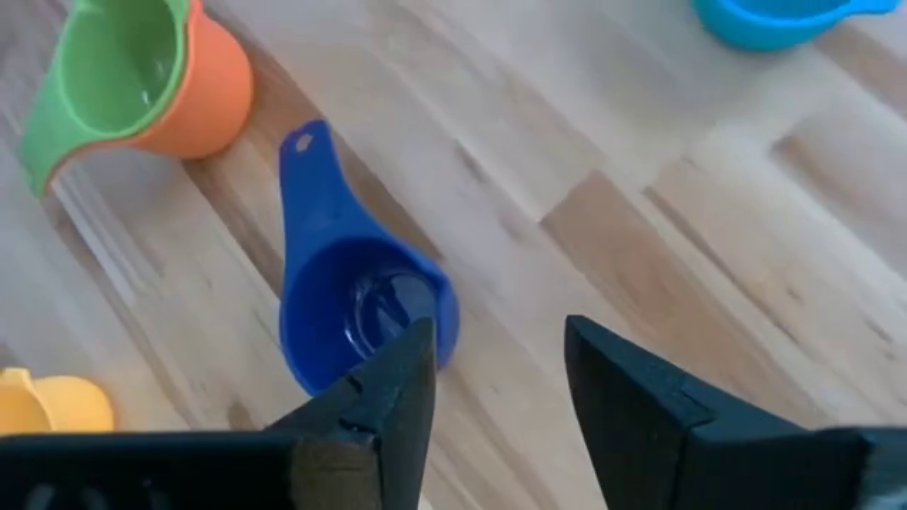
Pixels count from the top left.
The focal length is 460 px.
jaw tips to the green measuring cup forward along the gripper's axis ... 0.175 m.
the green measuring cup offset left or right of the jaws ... Left: 0.204 m.
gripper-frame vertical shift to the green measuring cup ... Up: 0.061 m.
